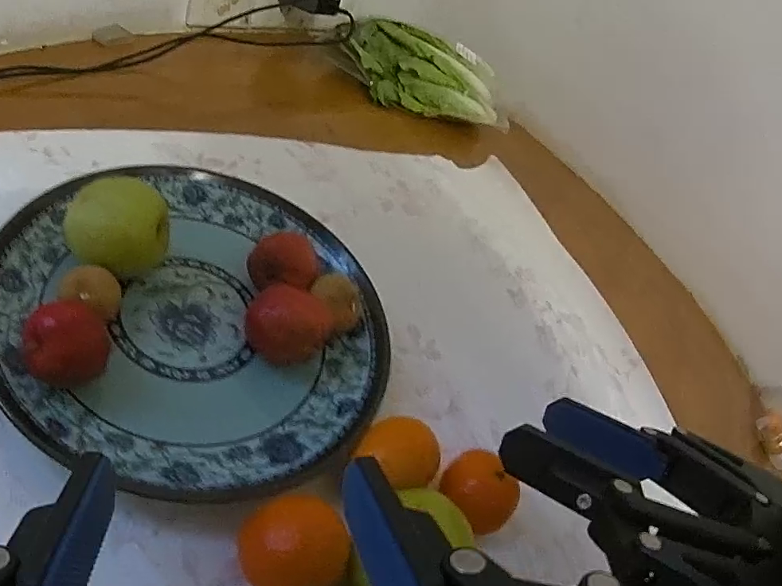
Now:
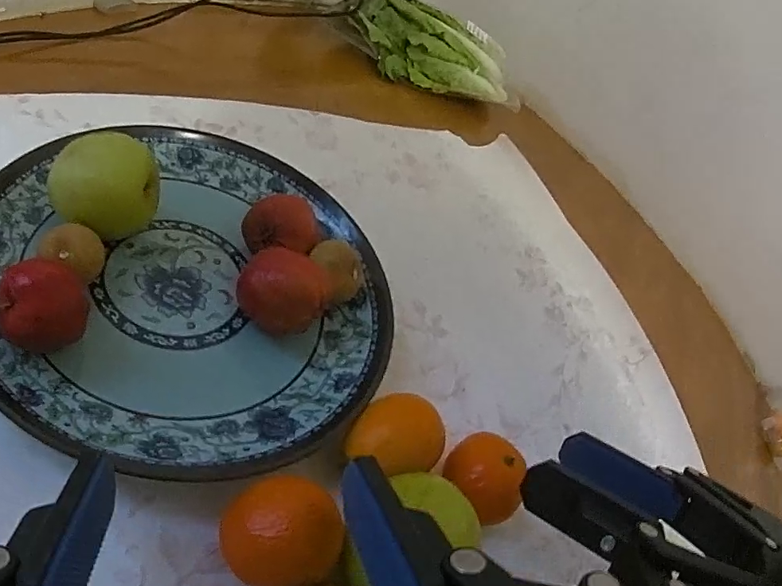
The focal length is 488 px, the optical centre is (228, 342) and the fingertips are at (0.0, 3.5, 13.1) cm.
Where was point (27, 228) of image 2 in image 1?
[44, 268]
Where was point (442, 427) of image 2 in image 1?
[437, 445]
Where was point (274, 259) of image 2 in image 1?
[278, 295]
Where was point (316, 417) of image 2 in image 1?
[321, 441]
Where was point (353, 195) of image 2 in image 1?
[349, 225]
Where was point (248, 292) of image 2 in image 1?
[255, 327]
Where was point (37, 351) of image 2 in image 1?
[62, 386]
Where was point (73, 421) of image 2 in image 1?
[99, 451]
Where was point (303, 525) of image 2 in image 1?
[312, 540]
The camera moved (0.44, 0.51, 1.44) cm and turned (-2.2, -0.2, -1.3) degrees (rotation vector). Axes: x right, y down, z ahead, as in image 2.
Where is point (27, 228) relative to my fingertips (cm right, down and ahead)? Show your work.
In image 1: (44, 268)
Lens distortion: too large to triangulate
Estimated depth ≈ 18.4 cm
Right of the camera ≈ -8.2 cm
Down from the camera ≈ -4.7 cm
From the fingertips = (right, down, depth) - fingertips = (-8.2, -4.7, 18.4) - (0.0, 3.5, 13.1) = (-8.2, -8.2, 5.3) cm
Between the fingers? no
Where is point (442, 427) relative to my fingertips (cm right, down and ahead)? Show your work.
In image 1: (437, 445)
Lens distortion: too large to triangulate
Estimated depth ≈ 15.5 cm
Right of the camera ≈ 7.4 cm
Down from the camera ≈ 2.9 cm
From the fingertips = (right, down, depth) - fingertips = (7.4, 2.9, 15.5) - (0.0, 3.5, 13.1) = (7.4, -0.6, 2.4) cm
Between the fingers? no
